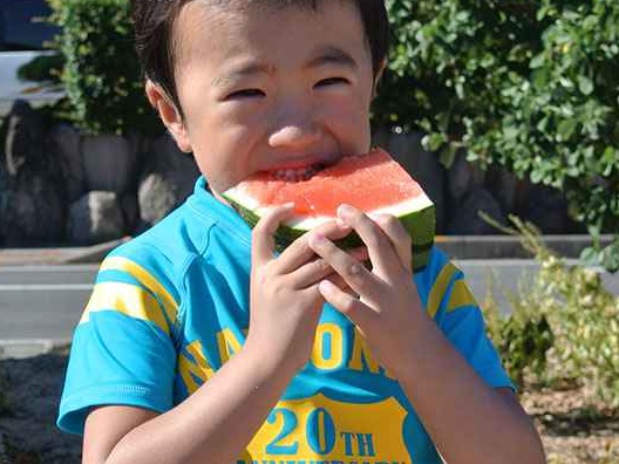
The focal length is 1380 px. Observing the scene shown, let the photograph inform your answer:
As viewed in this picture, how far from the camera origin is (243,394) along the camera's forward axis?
5.08 feet

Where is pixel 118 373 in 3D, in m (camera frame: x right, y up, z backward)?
(-0.23, -0.17, -1.67)

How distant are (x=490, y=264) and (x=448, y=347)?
12.4m

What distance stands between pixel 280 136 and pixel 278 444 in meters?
0.38

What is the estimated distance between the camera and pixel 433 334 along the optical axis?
160 centimetres

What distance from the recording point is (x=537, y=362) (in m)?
6.10

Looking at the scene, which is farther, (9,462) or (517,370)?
(517,370)

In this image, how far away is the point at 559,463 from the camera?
4988 millimetres

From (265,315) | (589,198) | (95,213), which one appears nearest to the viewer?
(265,315)

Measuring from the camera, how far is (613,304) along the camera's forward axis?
243 inches

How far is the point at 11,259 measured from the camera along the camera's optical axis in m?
14.3

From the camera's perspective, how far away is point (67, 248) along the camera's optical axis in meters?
15.0

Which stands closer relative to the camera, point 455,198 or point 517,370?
point 517,370

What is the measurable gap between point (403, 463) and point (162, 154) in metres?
14.0

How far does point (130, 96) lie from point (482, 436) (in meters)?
13.9

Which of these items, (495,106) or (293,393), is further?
(495,106)

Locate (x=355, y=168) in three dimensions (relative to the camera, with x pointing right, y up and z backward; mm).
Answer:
(58, 80, -1735)

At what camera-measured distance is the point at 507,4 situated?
6470 millimetres

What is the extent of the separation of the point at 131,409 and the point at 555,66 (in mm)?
4334

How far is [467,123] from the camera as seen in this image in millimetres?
6931

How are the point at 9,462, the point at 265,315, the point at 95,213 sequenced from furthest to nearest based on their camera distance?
the point at 95,213, the point at 9,462, the point at 265,315

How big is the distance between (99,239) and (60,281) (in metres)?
2.44

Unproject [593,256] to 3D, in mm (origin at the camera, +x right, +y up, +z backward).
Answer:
(1228, -103, -6020)
